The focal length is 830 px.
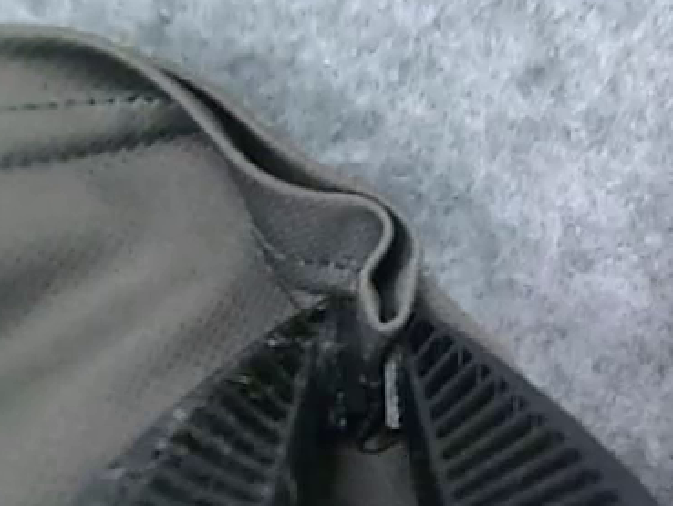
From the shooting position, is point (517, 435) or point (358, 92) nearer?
point (517, 435)

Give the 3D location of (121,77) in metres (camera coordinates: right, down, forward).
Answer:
(-0.030, -0.024, 0.117)

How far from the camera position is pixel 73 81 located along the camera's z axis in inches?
4.65

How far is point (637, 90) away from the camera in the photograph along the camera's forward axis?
0.409 ft

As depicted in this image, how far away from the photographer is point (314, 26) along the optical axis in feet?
0.402

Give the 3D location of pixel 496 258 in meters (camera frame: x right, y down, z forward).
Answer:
(0.025, 0.001, 0.129)

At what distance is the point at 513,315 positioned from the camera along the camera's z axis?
0.131m

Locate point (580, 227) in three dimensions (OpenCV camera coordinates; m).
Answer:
(0.039, -0.004, 0.129)

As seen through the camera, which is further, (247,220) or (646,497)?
(247,220)

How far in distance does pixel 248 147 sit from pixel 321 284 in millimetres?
23

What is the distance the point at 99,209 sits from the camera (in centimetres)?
12.3

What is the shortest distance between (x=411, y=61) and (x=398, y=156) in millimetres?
15

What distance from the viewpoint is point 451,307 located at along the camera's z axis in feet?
0.422

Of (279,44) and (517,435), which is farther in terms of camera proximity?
(279,44)

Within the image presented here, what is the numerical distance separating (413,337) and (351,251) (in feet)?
0.051

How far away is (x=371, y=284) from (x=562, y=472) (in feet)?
0.133

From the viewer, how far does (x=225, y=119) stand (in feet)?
0.388

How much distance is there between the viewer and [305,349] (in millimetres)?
119

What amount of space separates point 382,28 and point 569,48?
0.096 feet

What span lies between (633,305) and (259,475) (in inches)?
2.68

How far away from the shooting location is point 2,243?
120 millimetres
